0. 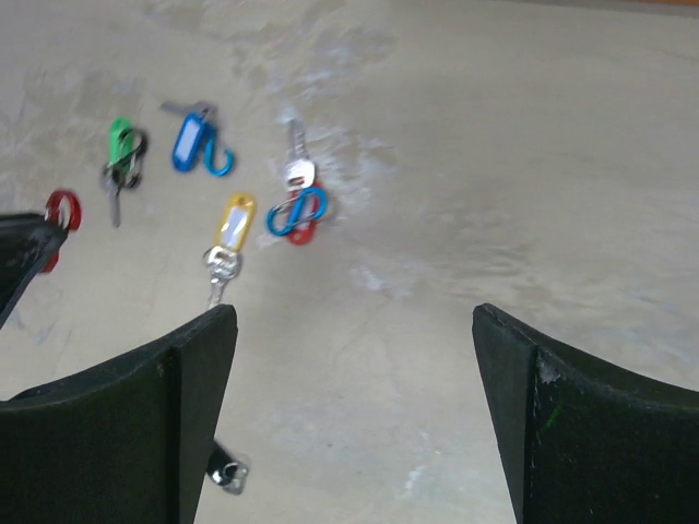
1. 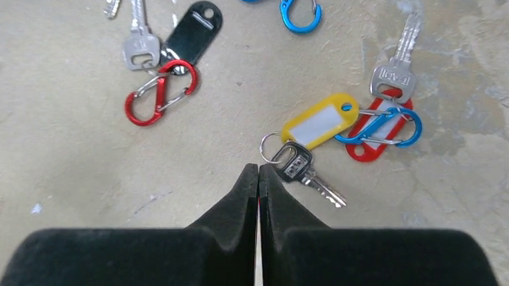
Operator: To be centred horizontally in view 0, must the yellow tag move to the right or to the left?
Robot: Right.
